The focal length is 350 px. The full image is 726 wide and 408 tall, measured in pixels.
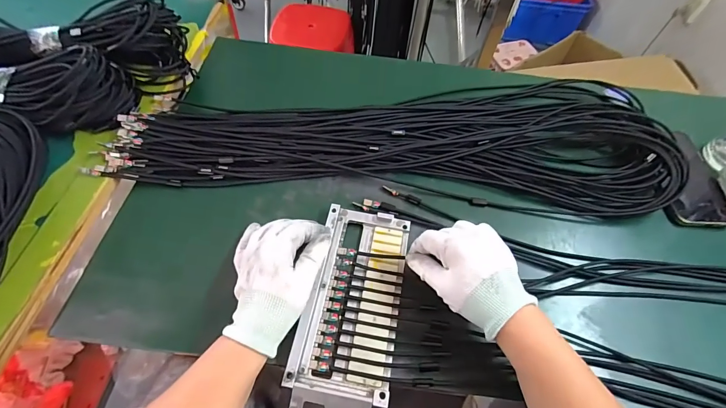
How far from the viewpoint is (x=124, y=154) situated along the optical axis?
44.2cm

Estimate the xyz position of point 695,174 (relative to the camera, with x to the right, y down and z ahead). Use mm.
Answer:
(552, -49, 586)

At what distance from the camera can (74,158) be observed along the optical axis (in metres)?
0.442

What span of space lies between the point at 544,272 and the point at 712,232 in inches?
10.12

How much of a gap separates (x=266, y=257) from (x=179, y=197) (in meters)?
0.180

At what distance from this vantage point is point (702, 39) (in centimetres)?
114.5

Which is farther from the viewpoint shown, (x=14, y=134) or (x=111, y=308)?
(x=14, y=134)

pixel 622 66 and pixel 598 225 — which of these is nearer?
pixel 598 225

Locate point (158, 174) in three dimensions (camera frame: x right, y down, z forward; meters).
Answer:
(-0.263, -0.038, 0.455)

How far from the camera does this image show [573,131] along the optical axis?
0.502 meters

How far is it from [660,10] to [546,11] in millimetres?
555

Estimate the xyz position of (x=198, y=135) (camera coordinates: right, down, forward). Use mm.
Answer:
(-216, -90, 463)

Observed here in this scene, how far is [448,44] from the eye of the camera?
1.781m

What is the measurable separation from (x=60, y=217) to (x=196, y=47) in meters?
0.338

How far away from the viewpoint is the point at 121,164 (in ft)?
1.448

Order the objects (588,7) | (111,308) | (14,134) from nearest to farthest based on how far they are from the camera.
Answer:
(111,308)
(14,134)
(588,7)

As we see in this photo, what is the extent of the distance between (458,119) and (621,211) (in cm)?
24.4

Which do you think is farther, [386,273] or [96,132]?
[96,132]

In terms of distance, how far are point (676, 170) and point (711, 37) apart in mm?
1084

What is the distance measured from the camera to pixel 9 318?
34.3 cm

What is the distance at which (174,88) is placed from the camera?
1.753 feet

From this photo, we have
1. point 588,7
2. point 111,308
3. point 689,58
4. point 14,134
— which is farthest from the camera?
point 588,7

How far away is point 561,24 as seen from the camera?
1.753 metres
